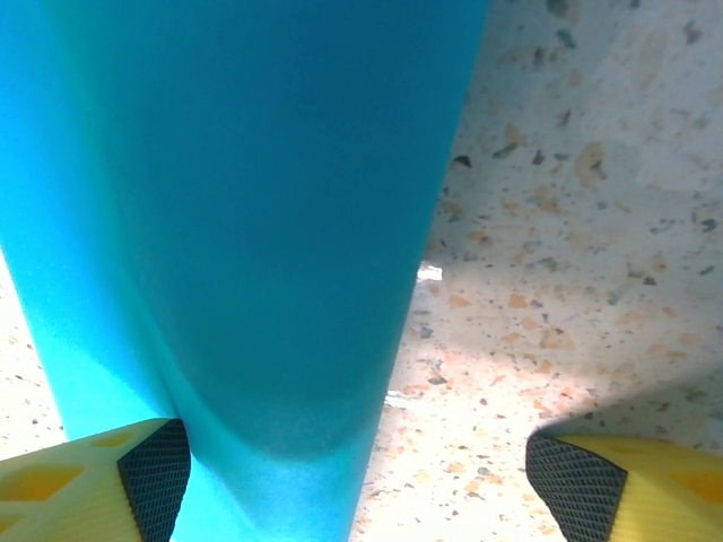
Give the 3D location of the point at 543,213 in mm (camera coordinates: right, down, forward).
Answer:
(26, -9, 62)

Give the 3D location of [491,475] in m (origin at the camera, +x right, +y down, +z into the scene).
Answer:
(0.028, 0.044, 0.096)

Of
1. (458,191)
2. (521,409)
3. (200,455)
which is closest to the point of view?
(458,191)

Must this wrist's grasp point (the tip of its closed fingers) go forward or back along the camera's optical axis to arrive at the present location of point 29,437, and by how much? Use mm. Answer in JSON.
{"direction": "forward", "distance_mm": 41}

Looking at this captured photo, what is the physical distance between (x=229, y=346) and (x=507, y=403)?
53 millimetres

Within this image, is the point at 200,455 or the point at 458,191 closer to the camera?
the point at 458,191

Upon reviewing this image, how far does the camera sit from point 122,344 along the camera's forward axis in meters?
0.093

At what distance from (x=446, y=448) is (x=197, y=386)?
5.4 centimetres

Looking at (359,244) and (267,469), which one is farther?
(267,469)

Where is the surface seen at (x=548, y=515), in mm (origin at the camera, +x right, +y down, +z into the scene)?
(42, 54, 99)

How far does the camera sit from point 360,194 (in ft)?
0.203

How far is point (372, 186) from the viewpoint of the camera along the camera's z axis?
0.201ft

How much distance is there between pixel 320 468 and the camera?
0.322 ft

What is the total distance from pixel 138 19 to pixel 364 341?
0.057 m

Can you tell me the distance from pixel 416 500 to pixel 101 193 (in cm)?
9.5

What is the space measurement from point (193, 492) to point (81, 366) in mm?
44

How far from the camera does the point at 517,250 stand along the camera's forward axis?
0.066 meters

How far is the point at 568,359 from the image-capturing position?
7.5cm

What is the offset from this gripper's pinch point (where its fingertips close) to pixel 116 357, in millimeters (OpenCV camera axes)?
(-55, -17, 3)

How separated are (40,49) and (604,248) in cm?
8.5

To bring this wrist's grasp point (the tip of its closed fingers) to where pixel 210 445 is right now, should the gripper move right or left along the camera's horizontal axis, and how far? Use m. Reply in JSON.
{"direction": "left", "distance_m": 0.036}

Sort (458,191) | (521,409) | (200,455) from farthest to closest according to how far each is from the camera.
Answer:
(200,455) → (521,409) → (458,191)

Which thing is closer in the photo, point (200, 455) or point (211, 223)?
point (211, 223)

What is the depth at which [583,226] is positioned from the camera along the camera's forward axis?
0.203 ft

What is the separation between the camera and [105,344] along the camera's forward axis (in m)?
0.095

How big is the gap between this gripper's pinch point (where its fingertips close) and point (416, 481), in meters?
0.020

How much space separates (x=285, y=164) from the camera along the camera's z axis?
0.061 m
